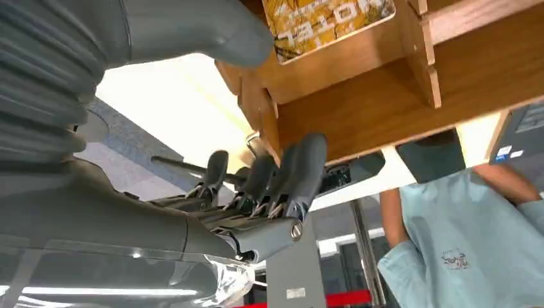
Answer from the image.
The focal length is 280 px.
Pixel <269, 135> — depth?

Around 189mm.

For this image, is pixel <432, 72> less than 200mm away from the camera?

Yep.

Does the camera see pixel <249, 110> from a shorter distance than pixel <131, 71>?

Yep.

I want to know how far pixel <447, 21> is from the camera.

175mm from the camera.

Judging from the image, how far is pixel <447, 21> from pixel <432, 72>?

I'd say 54mm.

Find the distance between pixel <339, 48> and the camera.

Roughly 187mm.

In this picture, how far from the camera is pixel <246, 76>?

186mm, roughly.

